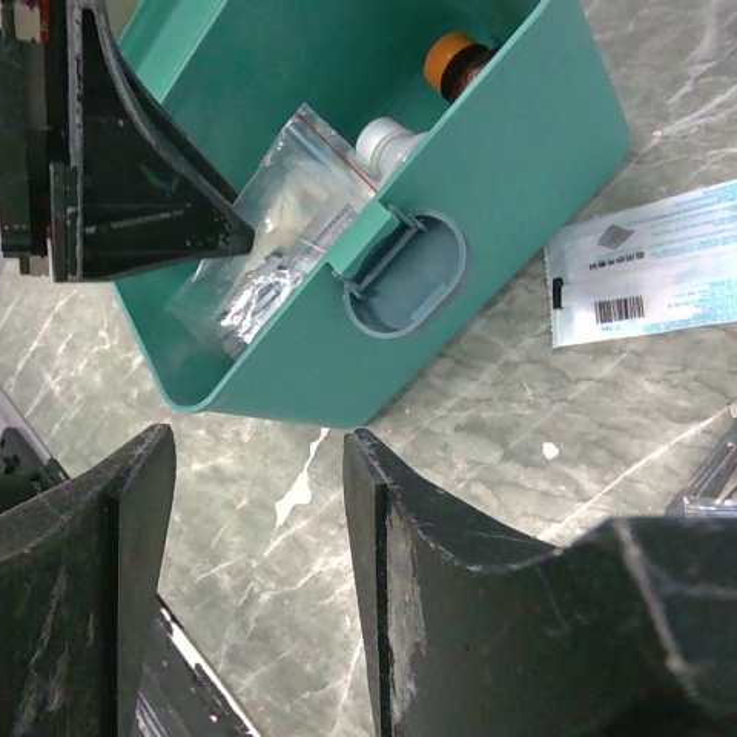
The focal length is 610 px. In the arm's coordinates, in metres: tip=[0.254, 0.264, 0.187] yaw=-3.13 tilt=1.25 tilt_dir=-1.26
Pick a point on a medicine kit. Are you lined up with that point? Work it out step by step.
Medicine kit: at (496, 165)
Going straight down, the gripper lands at: (526, 474)
Offset right in the picture ≈ 0.030 m (measured parallel to the ground, though from here the point appears left of the landing spot)
Offset up in the picture ≈ 0.106 m
Picture right, in the arm's axes = (cos(yaw), sin(yaw)) = (cos(-3.13), sin(-3.13)) = (-1.000, -0.012)
Picture up, in the arm's axes = (-sin(yaw), cos(yaw)) = (0.012, -1.000)
Move = offset right × picture right + offset up × picture up = 0.030 × (-1.000, -0.012) + 0.106 × (0.012, -1.000) = (-0.029, -0.106) m
Target = tip + move = (0.254, 0.264) + (-0.029, -0.106) = (0.225, 0.158) m
Length of the move = √((-0.029)² + (-0.106)²) = 0.110 m
Lined up (within 0.02 m)? 0.110 ≥ 0.02, so no
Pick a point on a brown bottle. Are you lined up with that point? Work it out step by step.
Brown bottle: at (456, 60)
Going straight down, the gripper lands at: (526, 474)
Offset right in the picture ≈ 0.000 m
Offset up in the picture ≈ 0.199 m
Picture right, in the arm's axes = (cos(yaw), sin(yaw)) = (cos(-3.13), sin(-3.13)) = (-1.000, -0.012)
Picture up, in the arm's axes = (-sin(yaw), cos(yaw)) = (0.012, -1.000)
Move = offset right × picture right + offset up × picture up = 0.000 × (-1.000, -0.012) + 0.199 × (0.012, -1.000) = (0.002, -0.199) m
Target = tip + move = (0.254, 0.264) + (0.002, -0.199) = (0.256, 0.065) m
Length of the move = √(0.002² + (-0.199)²) = 0.199 m
Lined up (within 0.02 m)? 0.199 ≥ 0.02, so no
